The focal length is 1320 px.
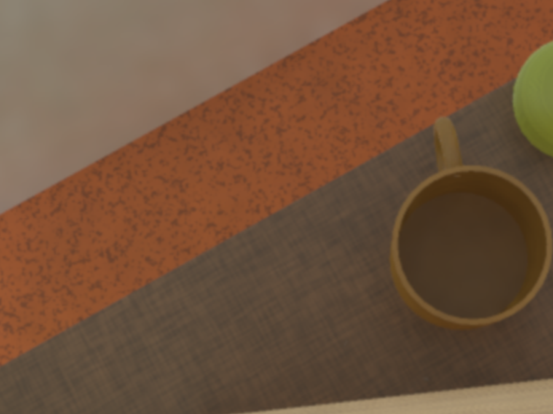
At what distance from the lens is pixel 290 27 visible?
1576mm

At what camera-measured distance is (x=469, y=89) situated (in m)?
1.666

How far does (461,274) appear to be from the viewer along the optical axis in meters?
0.820

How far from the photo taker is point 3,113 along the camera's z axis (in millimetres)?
1333

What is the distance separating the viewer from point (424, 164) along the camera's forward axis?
2.736ft

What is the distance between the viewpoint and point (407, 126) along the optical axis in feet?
5.466

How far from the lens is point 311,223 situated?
834 millimetres

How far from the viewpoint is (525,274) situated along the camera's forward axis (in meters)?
0.817

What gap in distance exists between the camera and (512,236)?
0.820 metres
